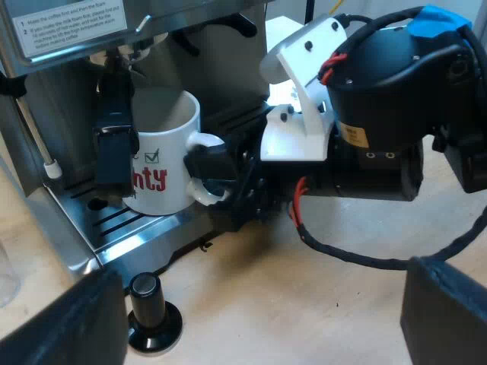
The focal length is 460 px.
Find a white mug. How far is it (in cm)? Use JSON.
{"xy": [166, 113], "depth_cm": 43.6}
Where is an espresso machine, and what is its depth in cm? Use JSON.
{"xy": [215, 41], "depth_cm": 50.2}
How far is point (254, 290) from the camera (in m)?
0.45
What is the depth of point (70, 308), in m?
0.09
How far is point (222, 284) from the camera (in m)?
0.45
